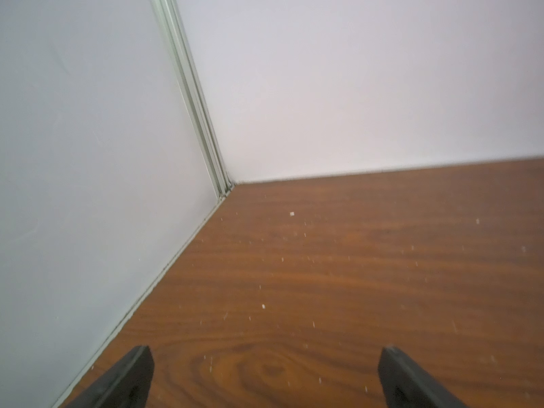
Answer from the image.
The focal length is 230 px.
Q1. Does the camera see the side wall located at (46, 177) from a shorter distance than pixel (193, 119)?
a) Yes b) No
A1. a)

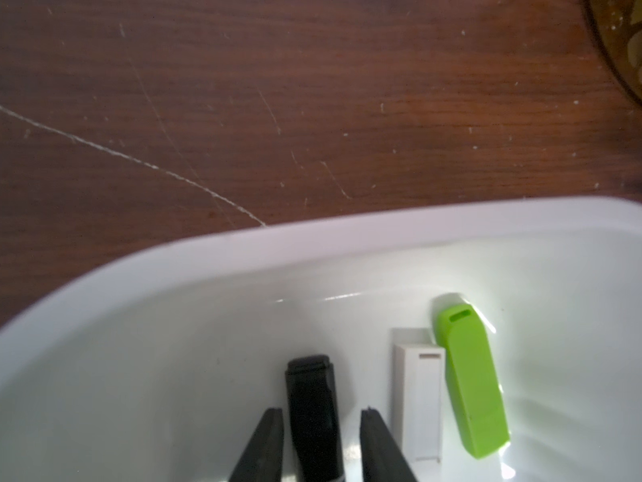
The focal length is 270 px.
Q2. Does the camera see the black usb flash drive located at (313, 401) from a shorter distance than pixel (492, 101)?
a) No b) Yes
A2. b)

